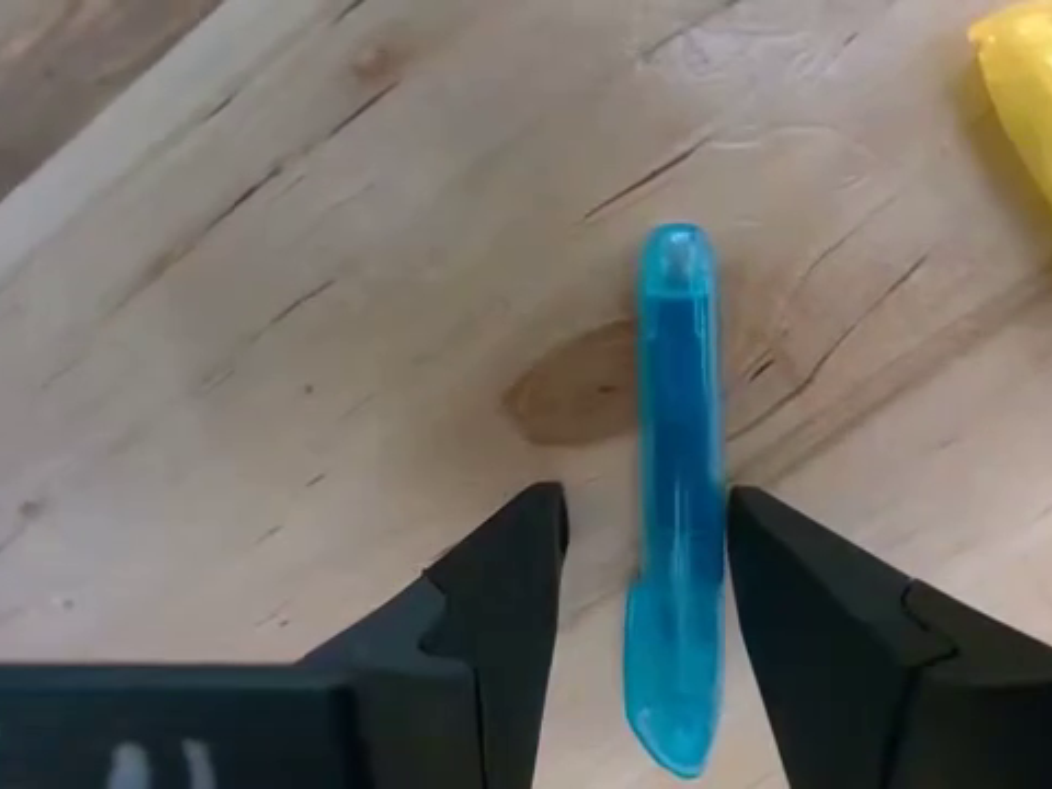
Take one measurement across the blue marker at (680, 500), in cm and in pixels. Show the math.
Actual size ≈ 1.0 cm
Edge pixels: (642, 500), (721, 501)
Size in pixels = √((721 − 642)² + (501 − 500)²) = 79 px
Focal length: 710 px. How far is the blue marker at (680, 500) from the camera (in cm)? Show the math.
Distance from the camera = focal length × actual size ÷ size in pixels = 710 × 1.0 ÷ 79 = 9.0 cm
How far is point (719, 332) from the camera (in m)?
0.082
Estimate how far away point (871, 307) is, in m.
0.082
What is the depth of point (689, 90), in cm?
7.2
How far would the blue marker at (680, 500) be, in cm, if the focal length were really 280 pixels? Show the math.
Distance from the camera = focal length × actual size ÷ size in pixels = 280 × 1.0 ÷ 79 = 3.5 cm
